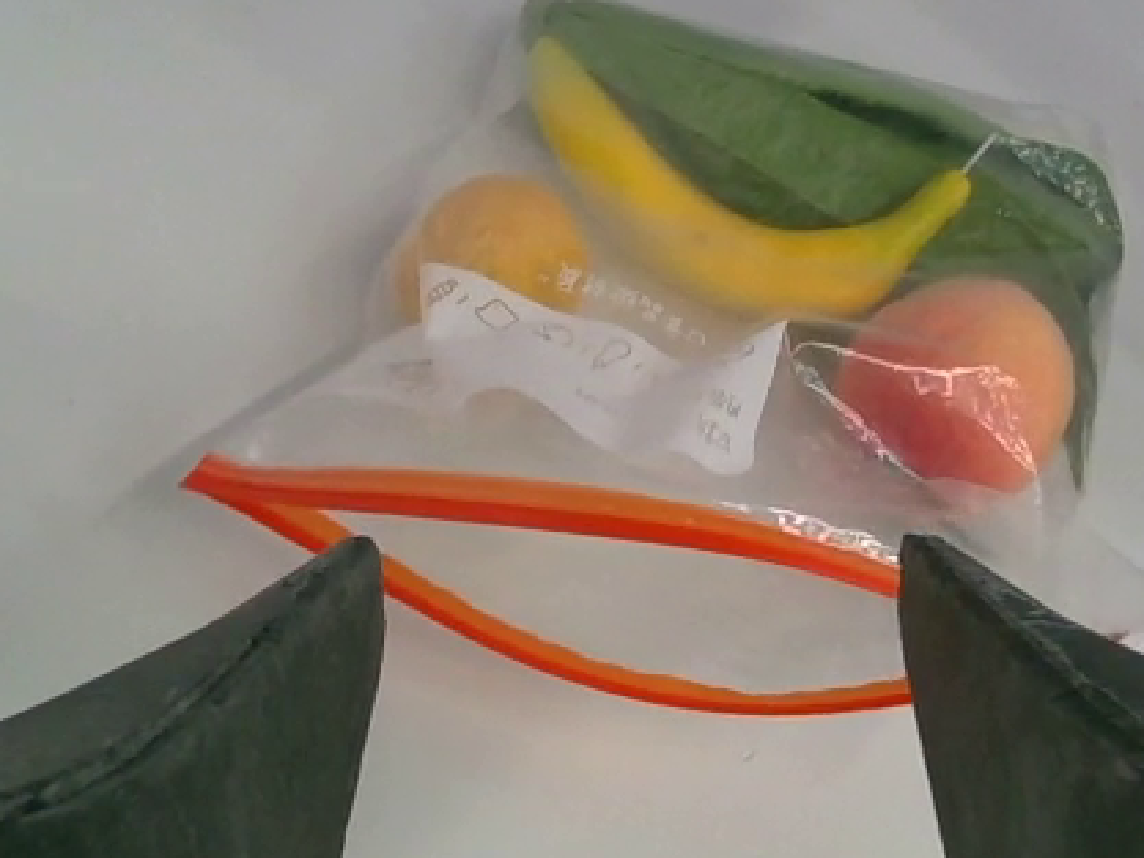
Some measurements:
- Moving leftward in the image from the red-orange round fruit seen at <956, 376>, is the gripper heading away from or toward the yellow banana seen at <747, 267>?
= toward
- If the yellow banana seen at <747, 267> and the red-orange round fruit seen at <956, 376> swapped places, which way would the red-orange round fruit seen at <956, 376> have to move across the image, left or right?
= left
